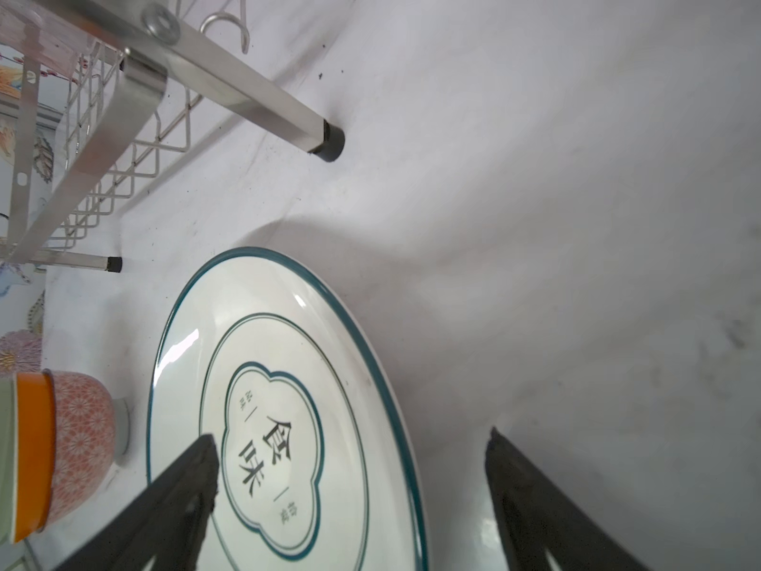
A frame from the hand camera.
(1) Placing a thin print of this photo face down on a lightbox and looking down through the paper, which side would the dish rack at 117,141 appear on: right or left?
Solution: Right.
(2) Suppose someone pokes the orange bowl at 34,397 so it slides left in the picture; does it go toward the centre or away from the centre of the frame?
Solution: Away from the centre.
